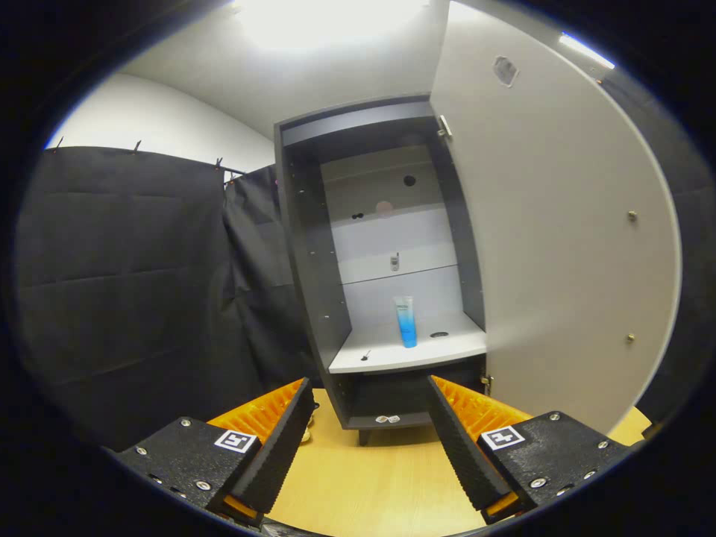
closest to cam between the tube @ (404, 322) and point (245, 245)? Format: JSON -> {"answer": "tube @ (404, 322)"}
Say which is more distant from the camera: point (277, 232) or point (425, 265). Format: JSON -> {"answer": "point (277, 232)"}
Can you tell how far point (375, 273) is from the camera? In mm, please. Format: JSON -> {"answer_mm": 715}
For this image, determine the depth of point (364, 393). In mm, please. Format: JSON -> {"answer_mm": 607}
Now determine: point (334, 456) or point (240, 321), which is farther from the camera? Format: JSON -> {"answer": "point (240, 321)"}
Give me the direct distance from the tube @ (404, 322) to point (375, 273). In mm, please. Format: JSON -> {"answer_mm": 230}
